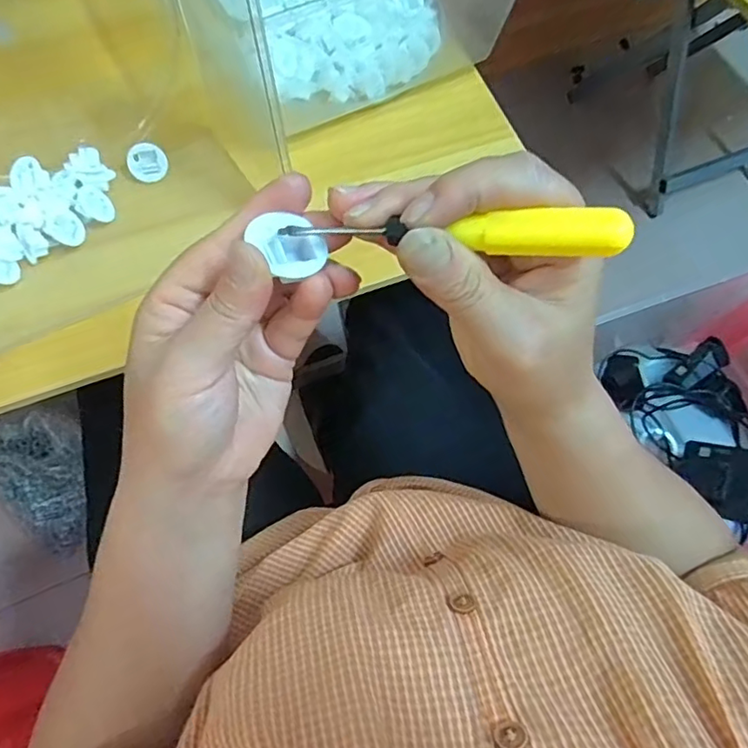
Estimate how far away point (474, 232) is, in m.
0.20
